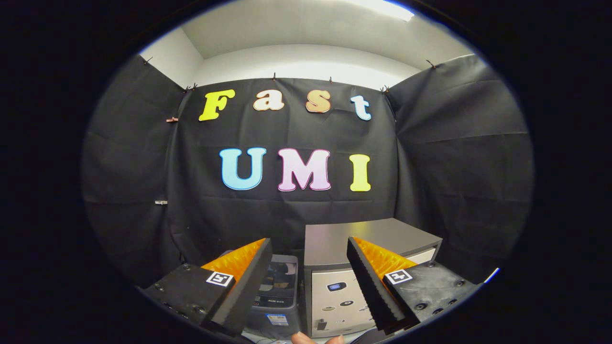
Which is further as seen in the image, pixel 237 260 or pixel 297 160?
pixel 297 160

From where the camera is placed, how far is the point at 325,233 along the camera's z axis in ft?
1.616

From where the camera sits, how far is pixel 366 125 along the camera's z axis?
1130 mm

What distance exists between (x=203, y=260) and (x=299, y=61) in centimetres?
213.0

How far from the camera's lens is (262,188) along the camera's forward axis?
0.963 meters

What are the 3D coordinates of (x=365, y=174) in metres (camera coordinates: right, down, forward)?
(0.399, -0.033, 1.088)

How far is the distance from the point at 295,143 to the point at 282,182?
31.7 cm

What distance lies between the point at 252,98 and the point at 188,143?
0.631 m

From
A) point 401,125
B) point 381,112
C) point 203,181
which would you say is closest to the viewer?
point 203,181

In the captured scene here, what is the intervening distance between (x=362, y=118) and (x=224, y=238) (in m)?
1.433

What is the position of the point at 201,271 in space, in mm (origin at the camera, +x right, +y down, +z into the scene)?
(-68, 66, 62)

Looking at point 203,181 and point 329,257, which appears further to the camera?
point 203,181

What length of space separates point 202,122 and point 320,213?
3.856 feet

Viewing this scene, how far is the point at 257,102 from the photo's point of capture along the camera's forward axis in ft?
3.341

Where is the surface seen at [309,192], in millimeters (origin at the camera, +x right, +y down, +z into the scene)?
(-3, 103, 1020)

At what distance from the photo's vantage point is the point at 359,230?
0.500m

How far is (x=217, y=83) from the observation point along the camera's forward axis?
3.190ft

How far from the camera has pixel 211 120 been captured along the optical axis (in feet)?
3.080

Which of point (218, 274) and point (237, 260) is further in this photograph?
point (237, 260)

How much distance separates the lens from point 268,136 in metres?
1.010

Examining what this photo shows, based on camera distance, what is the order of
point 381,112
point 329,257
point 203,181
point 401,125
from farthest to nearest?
point 381,112 > point 401,125 > point 203,181 > point 329,257

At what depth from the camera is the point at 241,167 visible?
37.47 inches

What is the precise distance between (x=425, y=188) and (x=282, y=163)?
994 mm
